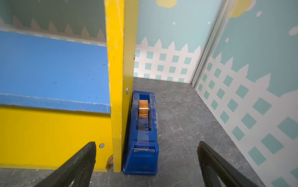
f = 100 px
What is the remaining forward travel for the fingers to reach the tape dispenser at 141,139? 2.4 inches.
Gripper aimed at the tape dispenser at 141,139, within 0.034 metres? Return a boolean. False
